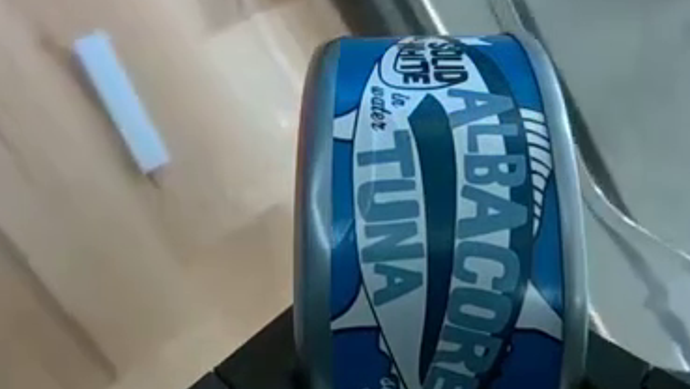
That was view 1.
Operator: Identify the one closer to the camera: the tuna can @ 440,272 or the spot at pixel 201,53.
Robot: tuna can @ 440,272
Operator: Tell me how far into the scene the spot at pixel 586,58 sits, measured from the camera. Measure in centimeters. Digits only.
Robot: 170.5
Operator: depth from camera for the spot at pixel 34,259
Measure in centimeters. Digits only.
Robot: 16.1
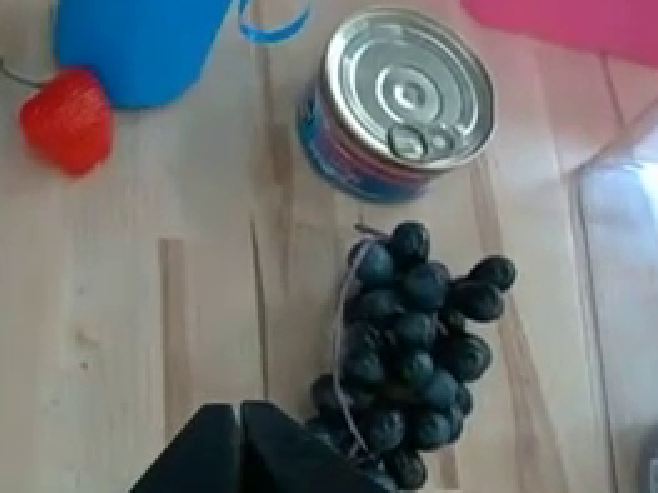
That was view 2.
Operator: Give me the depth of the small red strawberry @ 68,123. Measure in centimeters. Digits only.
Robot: 32.8
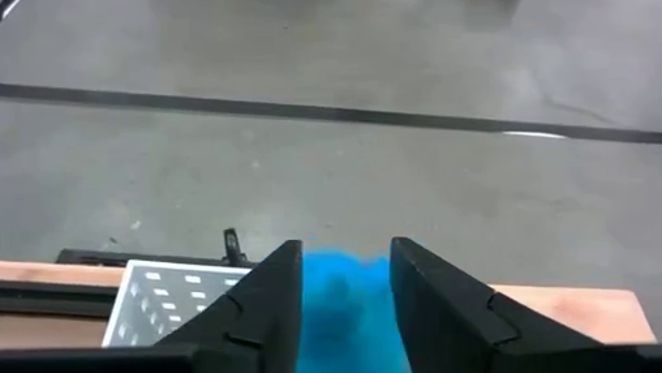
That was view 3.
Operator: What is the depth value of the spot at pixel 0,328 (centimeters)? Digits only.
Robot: 28.7
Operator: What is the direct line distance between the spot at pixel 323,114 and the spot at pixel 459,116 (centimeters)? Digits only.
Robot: 58.1
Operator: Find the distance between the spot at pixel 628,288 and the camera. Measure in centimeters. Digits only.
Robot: 140.8
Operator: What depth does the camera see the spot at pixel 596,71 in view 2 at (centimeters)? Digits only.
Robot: 50.8
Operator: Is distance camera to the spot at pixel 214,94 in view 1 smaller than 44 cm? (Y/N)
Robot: Y
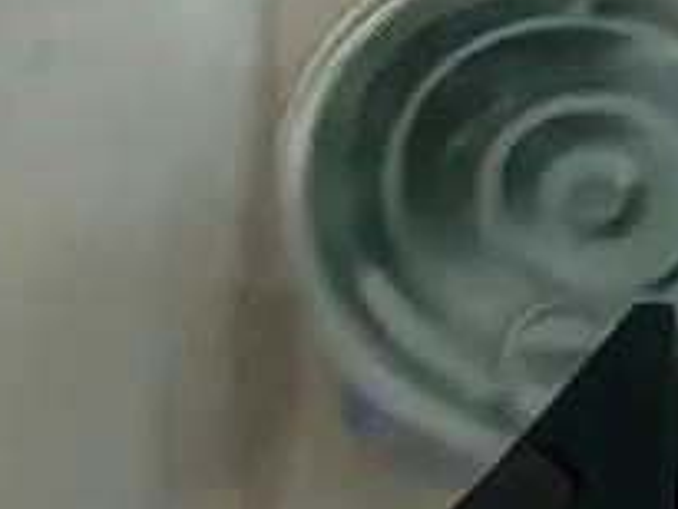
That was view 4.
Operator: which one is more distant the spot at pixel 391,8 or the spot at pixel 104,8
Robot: spot at pixel 104,8
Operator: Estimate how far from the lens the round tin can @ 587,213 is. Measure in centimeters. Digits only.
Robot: 14.3
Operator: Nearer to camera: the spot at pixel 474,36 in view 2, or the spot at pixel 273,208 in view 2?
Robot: spot at pixel 273,208 in view 2
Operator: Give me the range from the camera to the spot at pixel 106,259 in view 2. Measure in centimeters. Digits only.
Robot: 34.1
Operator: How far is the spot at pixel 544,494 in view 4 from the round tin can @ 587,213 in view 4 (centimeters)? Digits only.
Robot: 8.1
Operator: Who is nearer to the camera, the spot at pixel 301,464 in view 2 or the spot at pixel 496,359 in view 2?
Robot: spot at pixel 301,464 in view 2
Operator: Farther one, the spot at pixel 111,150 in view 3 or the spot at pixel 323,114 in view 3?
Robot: spot at pixel 323,114 in view 3
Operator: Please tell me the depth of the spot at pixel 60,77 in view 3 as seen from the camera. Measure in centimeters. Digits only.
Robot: 170.6
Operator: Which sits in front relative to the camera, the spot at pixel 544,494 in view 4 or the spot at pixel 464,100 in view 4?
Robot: spot at pixel 544,494 in view 4
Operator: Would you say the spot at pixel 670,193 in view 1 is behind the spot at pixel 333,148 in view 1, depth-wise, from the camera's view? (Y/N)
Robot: Y
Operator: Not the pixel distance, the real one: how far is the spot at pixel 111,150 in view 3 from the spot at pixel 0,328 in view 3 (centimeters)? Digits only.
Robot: 136.5
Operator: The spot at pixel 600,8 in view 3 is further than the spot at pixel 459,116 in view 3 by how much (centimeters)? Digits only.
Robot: 72.7
